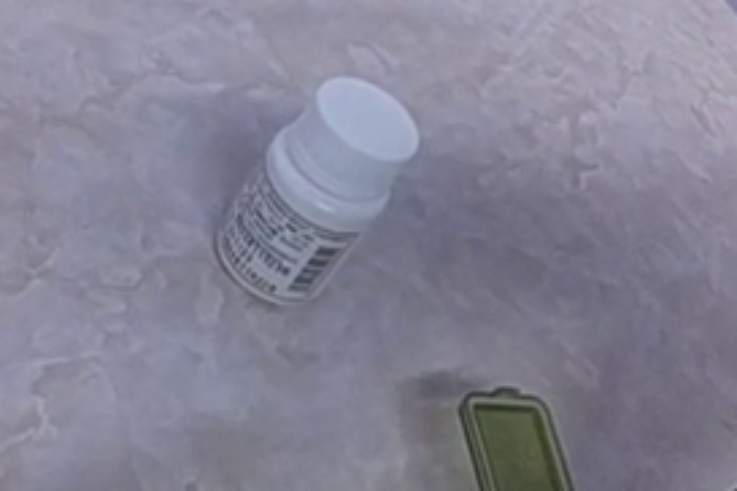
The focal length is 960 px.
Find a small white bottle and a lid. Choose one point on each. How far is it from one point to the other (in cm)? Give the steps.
Small white bottle: at (317, 192), depth ≈ 22.9 cm
Lid: at (508, 430), depth ≈ 24.6 cm
Gap across the image ≈ 7.7 cm
Depth gap = 24.6 − 22.9 = 1.7 cm
Total distance = √(gap across the image² + depth gap²) = √(7.7² + 1.7²) = 7.9 cm
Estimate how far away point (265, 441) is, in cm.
23.3
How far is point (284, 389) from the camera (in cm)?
24.5
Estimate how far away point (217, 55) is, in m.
0.309
